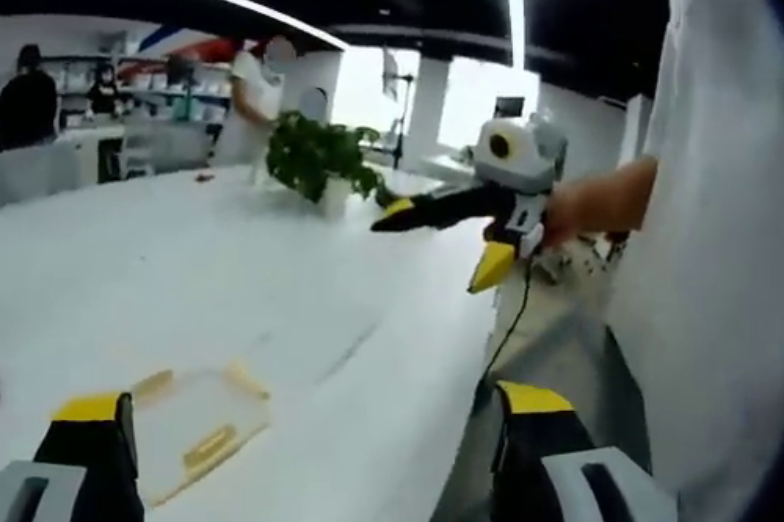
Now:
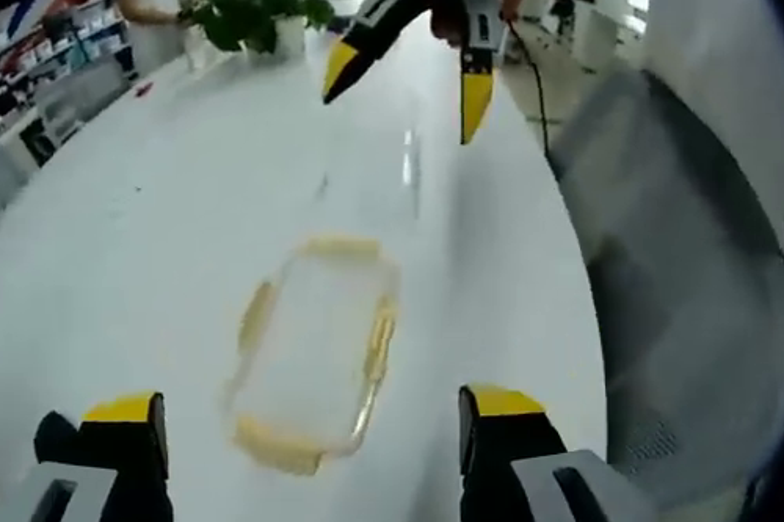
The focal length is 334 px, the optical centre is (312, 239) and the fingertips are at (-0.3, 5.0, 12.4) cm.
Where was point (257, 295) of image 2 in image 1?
[158, 375]
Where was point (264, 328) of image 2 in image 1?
[153, 403]
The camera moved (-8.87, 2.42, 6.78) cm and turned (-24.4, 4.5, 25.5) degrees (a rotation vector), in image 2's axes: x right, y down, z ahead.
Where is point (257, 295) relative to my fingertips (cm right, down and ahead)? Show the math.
Same point in image 1: (158, 375)
Lens distortion: too large to triangulate
Depth ≈ 25.7 cm
Right of the camera = (x - centre x) · depth / focal length = (257 - 312) · 25.7 / 334 = -4.2 cm
Down from the camera = (y - centre y) · depth / focal length = (295 - 239) · 25.7 / 334 = 4.3 cm
Offset = (right, down, depth) - fingertips = (-4.2, 4.3, 25.7) - (-0.3, 5.0, 12.4) = (-3.9, -0.7, 13.3) cm
Between the fingers? no
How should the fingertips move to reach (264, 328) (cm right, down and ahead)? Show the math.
Same point in image 1: (153, 403)
Lens distortion: too large to triangulate
Depth ≈ 27.3 cm
Right of the camera ≈ -4.1 cm
Down from the camera ≈ 7.5 cm
Offset = (right, down, depth) - fingertips = (-4.1, 7.5, 27.3) - (-0.3, 5.0, 12.4) = (-3.8, 2.5, 14.9) cm
Between the fingers? no
